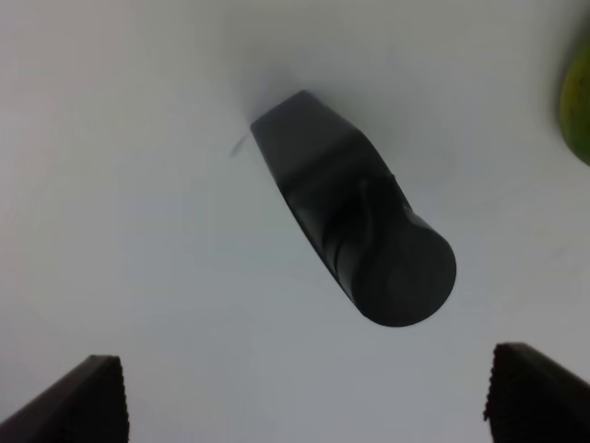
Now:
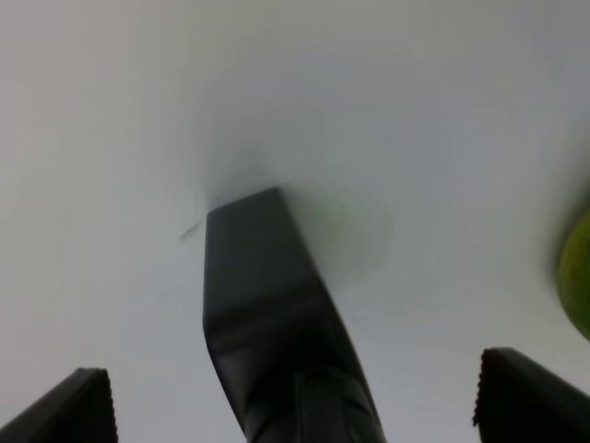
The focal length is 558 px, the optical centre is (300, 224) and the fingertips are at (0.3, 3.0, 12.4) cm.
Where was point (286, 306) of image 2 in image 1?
[339, 163]
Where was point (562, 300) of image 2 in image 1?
[566, 138]
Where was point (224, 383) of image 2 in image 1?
[304, 229]
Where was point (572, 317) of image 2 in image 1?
[574, 150]
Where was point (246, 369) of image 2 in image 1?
[318, 214]
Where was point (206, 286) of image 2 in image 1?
[272, 167]
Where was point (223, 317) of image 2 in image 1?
[292, 179]
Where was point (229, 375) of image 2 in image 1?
[306, 221]
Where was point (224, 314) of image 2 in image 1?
[293, 176]
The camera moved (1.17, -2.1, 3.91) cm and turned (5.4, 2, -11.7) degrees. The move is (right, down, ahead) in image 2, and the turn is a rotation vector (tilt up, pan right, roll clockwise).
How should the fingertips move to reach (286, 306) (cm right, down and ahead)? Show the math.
In image 1: (339, 163)
Lens distortion: small
Corrected for the turn = (339, 163) rotated by (-5.4, -2, 11.7) degrees = (326, 223)
Disparity in y = 223 − 306 = -83 px
Pixels from centre = 223 − 224 = -1 px
Depth = (focal length × move down − pixels from centre × move ahead) / disparity = (558 × (-2.1) − (-1) × 3.91) / (-83) = (-1171.8 − (-3.91)) / (-83) = -1167.89 / (-83) = 14.1 cm
Right of the camera = (x − centre x) × depth / focal length = (286 − 300) × 14.1 / 558 = -0.4 cm
Down from the camera = (y − centre y) × depth / focal length = (306 − 224) × 14.1 / 558 = 2.1 cm
From the fingertips = (right, down, depth) − fingertips = (-0.4, 2.1, 14.1) − (0.3, 3.0, 12.4) = (-0.7, -0.9, 1.7) cm
Would the fingertips close on that exact spot? no
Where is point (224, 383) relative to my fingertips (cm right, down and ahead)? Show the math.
In image 1: (304, 229)
Lens distortion: small
Corrected for the turn = (304, 229) rotated by (-5.4, -2, 11.7) degrees = (278, 280)
Disparity in y = 280 − 383 = -103 px
Pixels from centre = 280 − 224 = 56 px
Depth = (focal length × move down − pixels from centre × move ahead) / disparity = (558 × (-2.1) − 56 × 3.91) / (-103) = (-1171.8 − 218.96) / (-103) = -1390.76 / (-103) = 13.5 cm
Right of the camera = (x − centre x) × depth / focal length = (224 − 300) × 13.5 / 558 = -1.8 cm
Down from the camera = (y − centre y) × depth / focal length = (383 − 224) × 13.5 / 558 = 3.8 cm
From the fingertips = (right, down, depth) − fingertips = (-1.8, 3.8, 13.5) − (0.3, 3.0, 12.4) = (-2.1, 0.8, 1.1) cm
Would the fingertips close on that exact spot? maybe
